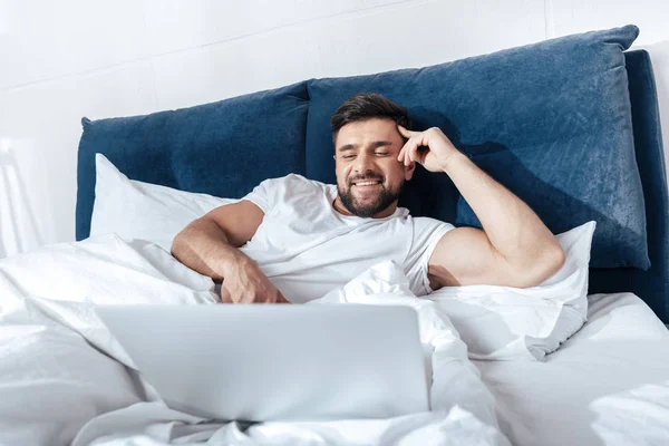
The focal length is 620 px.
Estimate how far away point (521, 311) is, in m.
1.343
